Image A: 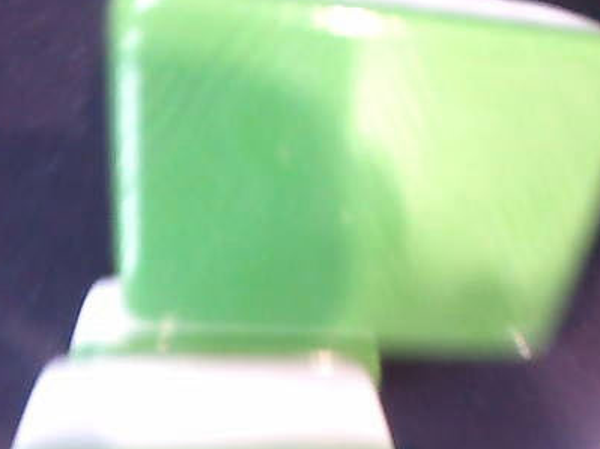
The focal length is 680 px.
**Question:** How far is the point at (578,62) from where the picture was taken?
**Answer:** 5.9cm

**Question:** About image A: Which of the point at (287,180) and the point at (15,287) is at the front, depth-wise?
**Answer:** the point at (287,180)

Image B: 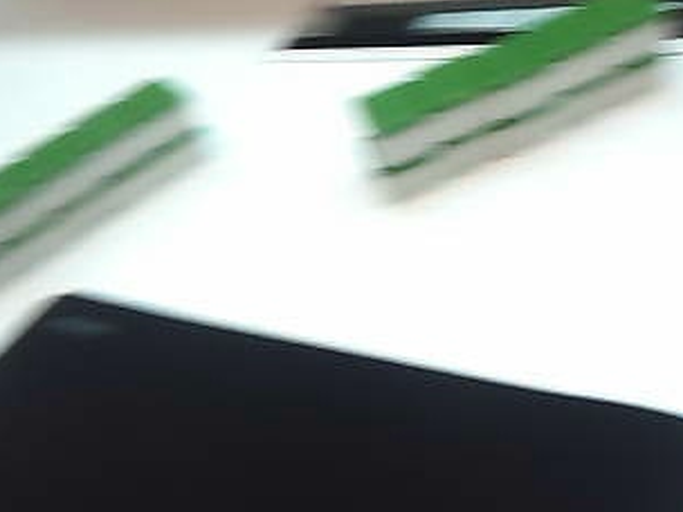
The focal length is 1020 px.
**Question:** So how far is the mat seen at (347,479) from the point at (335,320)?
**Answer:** 9.9cm

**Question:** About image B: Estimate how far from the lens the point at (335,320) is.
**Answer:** 47.8cm

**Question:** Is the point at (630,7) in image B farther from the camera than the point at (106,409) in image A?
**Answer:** yes

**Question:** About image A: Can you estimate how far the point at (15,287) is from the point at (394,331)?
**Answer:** 6.8cm

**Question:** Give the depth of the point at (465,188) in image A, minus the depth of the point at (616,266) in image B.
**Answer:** -38.5cm

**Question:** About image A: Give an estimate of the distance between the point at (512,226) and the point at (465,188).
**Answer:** 0.7cm

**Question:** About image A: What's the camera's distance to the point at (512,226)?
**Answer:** 6.6cm

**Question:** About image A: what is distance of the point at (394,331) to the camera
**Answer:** 7.0cm

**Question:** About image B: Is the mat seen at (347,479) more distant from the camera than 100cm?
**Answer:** no

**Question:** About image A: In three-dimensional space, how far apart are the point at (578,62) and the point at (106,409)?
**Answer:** 6.4cm

